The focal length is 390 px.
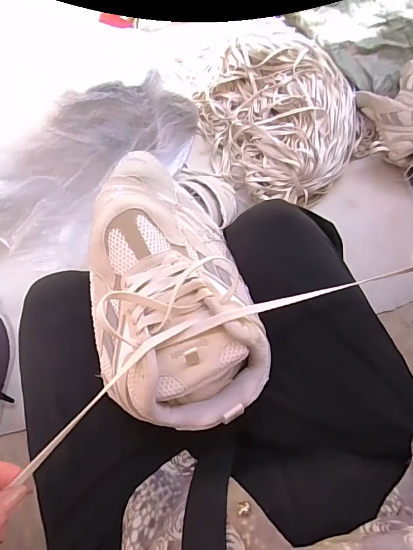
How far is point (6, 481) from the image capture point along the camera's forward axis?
10.65 inches

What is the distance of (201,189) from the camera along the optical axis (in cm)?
75.1

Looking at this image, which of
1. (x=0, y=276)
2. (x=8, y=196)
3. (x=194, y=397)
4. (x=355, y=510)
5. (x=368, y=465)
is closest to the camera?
(x=355, y=510)

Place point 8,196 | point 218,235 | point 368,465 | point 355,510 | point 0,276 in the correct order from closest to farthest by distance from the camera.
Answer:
point 355,510
point 368,465
point 218,235
point 8,196
point 0,276

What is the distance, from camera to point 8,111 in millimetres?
1186

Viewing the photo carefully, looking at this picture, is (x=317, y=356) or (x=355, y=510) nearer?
(x=355, y=510)

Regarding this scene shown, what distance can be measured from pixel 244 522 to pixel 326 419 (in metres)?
0.109

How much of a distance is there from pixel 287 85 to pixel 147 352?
2.342 ft

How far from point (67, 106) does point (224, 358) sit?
1.642 feet

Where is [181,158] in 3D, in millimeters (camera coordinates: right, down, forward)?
(-56, -256, 864)

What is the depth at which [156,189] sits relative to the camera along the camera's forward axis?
1.430 feet

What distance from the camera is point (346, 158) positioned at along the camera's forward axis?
0.830 metres

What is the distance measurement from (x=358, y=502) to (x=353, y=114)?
78.5cm

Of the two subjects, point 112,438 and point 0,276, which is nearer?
point 112,438

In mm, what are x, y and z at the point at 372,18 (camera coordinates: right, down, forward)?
(386, -597, 911)

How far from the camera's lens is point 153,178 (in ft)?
1.449

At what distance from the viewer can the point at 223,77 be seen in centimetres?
86.4

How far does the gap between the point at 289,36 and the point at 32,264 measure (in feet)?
2.354

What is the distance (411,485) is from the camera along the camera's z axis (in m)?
0.262

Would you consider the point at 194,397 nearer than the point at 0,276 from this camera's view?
Yes

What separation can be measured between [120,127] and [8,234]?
248 millimetres

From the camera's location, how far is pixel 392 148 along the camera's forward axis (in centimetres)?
79.0

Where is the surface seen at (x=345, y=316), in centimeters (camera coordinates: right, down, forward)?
(12.8, 3.8, 36.2)
